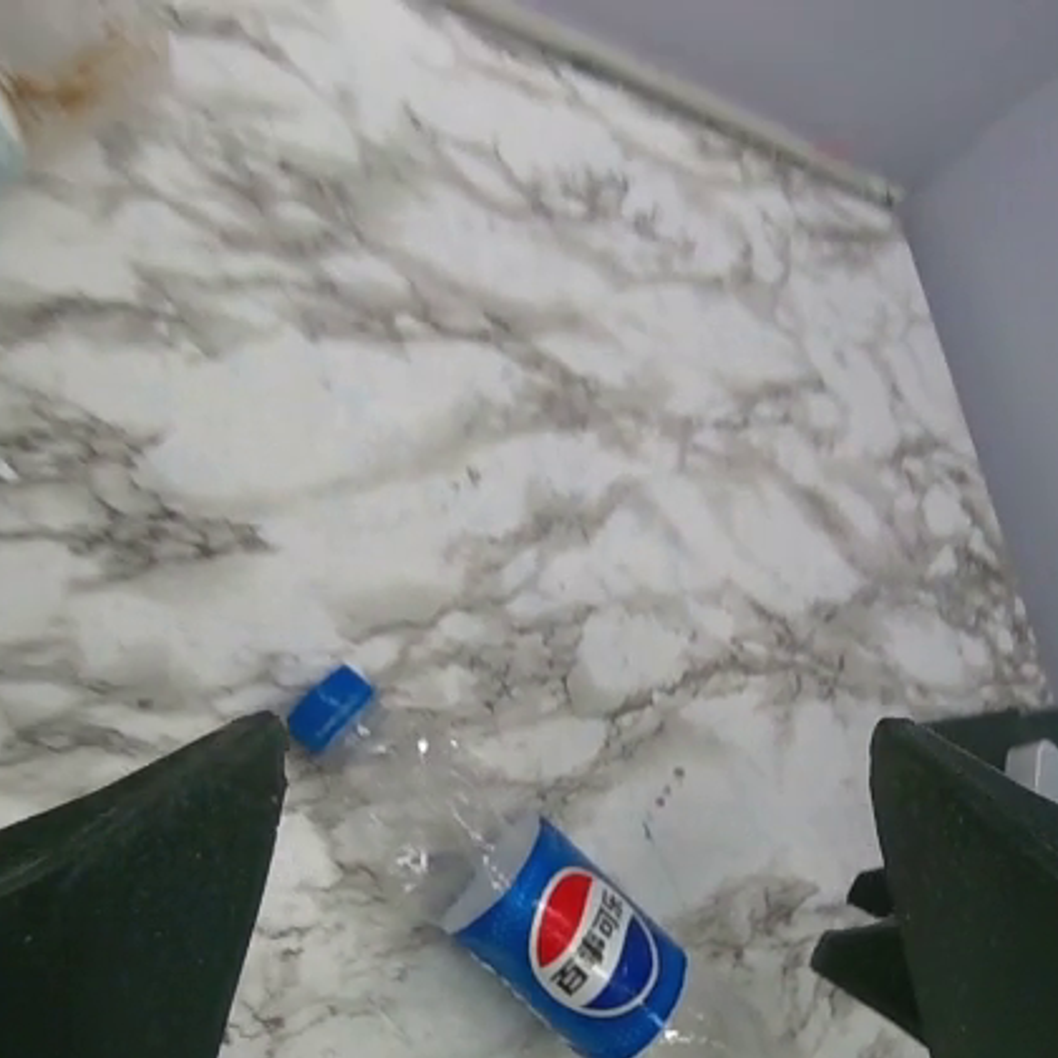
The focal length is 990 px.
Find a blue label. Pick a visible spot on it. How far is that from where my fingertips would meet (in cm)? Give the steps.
Where the fingertips would meet: at (575, 742), depth ≈ 14.9 cm
Blue label: at (598, 971), depth ≈ 33.8 cm
Ahead = object depth - fingertip depth = 33.8 - 14.9 = 18.9 cm
Right of the fingertips ≈ -0.1 cm
Down from the fingertips ≈ 10.3 cm
Straight-line distance = sqrt(ahead^2 + right^2 + down^2) = sqrt(18.9^2 + (-0.1)^2 + 10.3^2) = 21.5 cm
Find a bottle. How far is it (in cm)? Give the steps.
Pixel: (492, 875)
Opposite edges: (485, 963), (588, 860)
Size in pixels = sqrt((588 - 485)^2 + (963 - 860)^2) = 146 px
True size ≈ 5.1 cm
Depth = focal length * true size / size in pixels = 990 * 5.1 / 146 = 34.6 cm
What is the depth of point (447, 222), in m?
0.489
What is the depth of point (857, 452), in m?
0.652
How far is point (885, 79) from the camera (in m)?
0.719
